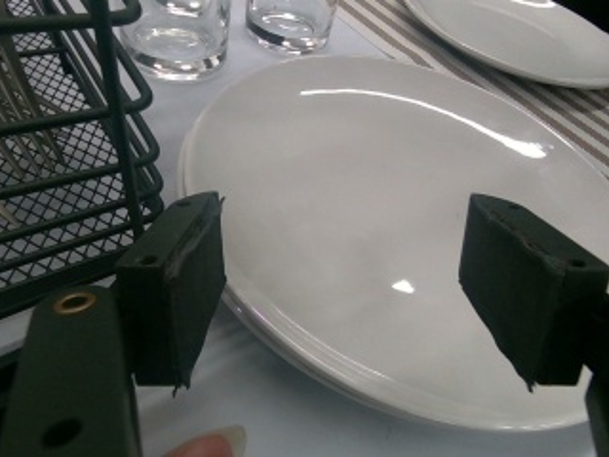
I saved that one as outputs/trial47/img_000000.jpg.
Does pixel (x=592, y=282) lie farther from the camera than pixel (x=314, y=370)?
no
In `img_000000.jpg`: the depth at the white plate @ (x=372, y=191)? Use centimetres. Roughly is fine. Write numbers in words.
nineteen centimetres
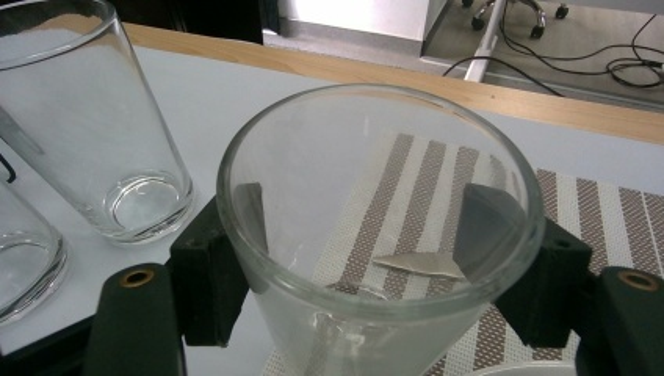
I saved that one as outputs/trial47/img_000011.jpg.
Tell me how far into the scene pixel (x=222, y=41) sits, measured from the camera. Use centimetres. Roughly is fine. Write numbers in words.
forty centimetres
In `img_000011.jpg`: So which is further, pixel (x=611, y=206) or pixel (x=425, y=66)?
pixel (x=425, y=66)
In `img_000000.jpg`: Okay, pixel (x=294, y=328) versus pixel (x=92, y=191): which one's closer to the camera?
pixel (x=294, y=328)
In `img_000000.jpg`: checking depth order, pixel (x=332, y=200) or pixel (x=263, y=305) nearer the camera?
pixel (x=263, y=305)
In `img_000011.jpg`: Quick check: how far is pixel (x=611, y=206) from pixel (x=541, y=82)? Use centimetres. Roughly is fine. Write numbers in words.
one hundred fifty-three centimetres
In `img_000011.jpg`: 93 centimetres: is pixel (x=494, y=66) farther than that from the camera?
yes
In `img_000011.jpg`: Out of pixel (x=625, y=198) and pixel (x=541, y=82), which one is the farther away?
pixel (x=541, y=82)
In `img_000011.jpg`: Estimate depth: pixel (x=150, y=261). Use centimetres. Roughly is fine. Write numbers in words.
eighteen centimetres
